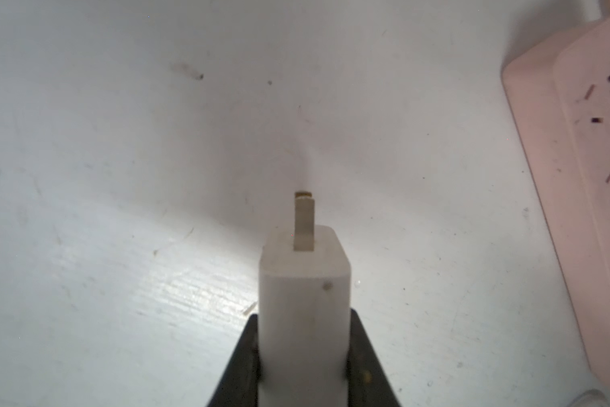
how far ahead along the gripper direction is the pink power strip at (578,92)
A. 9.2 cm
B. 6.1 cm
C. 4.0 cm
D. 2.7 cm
B
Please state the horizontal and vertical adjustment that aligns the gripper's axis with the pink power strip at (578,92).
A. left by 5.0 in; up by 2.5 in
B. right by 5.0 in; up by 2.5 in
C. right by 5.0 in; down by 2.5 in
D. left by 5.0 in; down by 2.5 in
B
